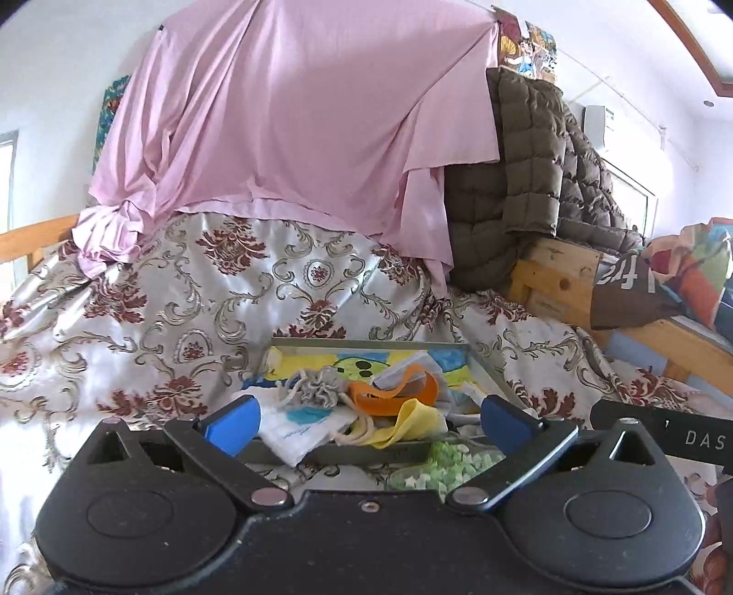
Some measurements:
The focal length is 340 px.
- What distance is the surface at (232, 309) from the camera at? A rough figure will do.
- 56 centimeters.
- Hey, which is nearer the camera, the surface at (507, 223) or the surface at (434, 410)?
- The surface at (434, 410).
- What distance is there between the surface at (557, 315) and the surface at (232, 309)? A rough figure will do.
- 65 centimeters.
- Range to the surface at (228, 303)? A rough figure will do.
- 57 centimeters.
